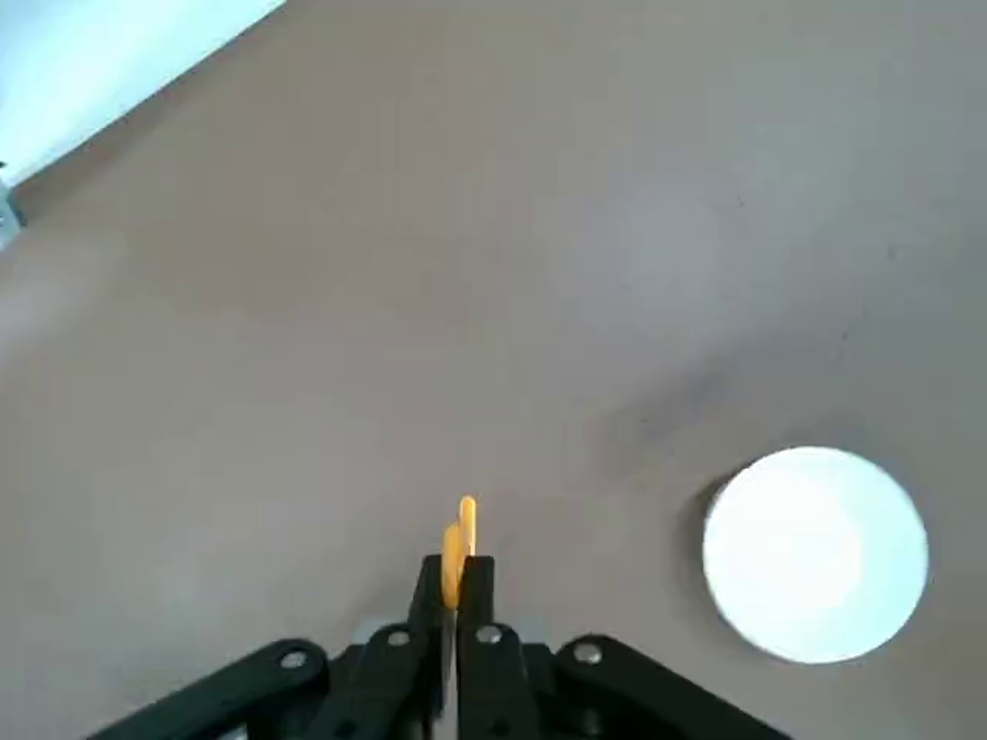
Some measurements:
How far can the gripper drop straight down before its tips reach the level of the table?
24.2 centimeters.
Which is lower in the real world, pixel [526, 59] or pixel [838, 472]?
Pixel [526, 59].
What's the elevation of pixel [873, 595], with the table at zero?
3.0 centimeters.
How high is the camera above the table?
39.9 centimeters.
